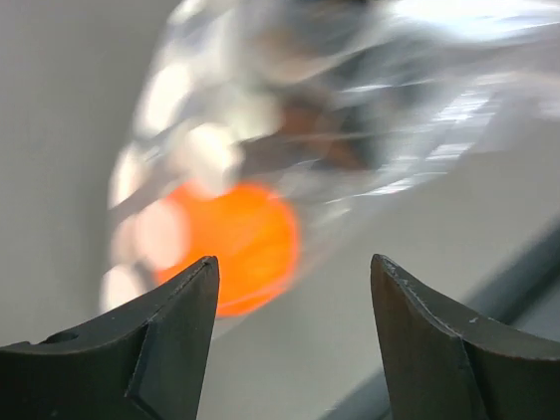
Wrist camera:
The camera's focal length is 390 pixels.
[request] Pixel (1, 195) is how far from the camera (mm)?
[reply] 221 mm.
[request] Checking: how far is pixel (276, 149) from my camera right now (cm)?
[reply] 18.6 cm.
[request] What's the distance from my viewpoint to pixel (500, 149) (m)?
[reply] 0.324 m.
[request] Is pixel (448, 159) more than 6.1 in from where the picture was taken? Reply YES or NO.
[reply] YES.
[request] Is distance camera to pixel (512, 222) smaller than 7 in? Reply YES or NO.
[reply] NO.
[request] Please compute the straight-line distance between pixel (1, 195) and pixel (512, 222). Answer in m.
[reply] 0.363 m.
